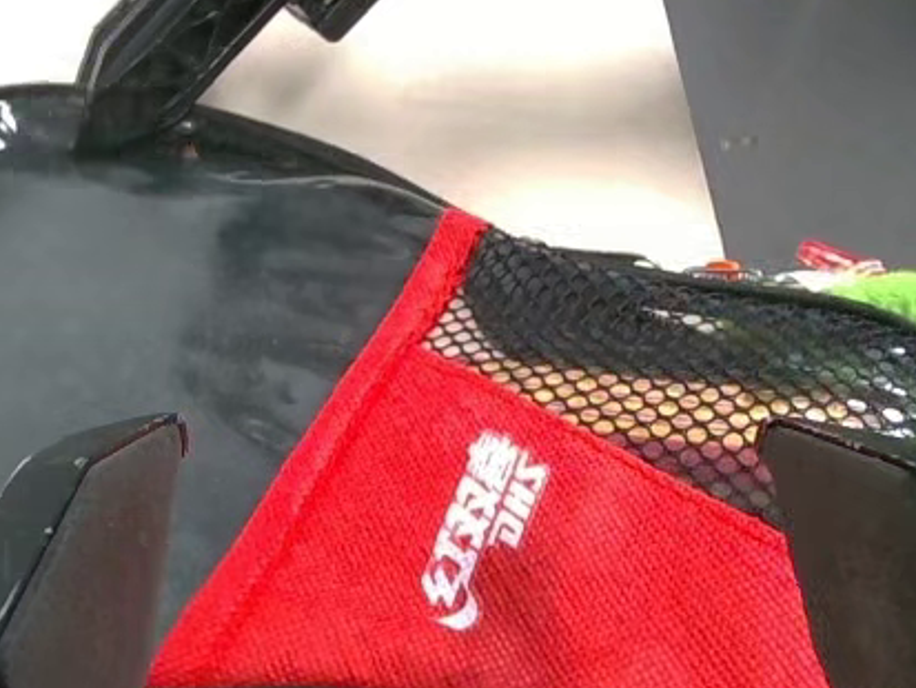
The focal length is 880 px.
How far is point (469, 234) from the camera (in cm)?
22.3
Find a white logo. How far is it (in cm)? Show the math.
Position in the image: (500, 489)
Edge pixels: (445, 519), (515, 547)
Span in pixels = sqrt((515 - 445)^2 + (547 - 519)^2) = 75 px
Real span: about 1.4 cm
Distance from the camera = focal length * real span / span in pixels = 880 * 1.4 / 75 = 16.4 cm
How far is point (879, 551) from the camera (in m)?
0.080
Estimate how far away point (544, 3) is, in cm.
35.9
